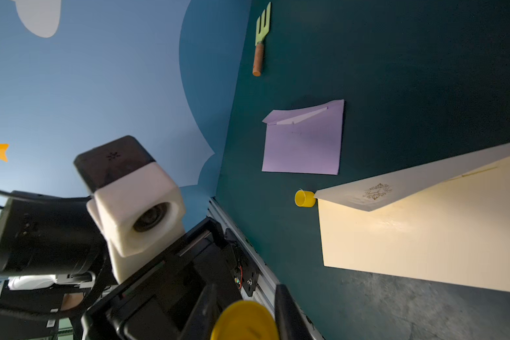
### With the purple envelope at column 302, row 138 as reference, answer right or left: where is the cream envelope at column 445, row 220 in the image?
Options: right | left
right

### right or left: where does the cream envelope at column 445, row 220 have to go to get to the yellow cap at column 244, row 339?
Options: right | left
left

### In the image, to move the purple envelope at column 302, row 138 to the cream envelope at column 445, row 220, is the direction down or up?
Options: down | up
down

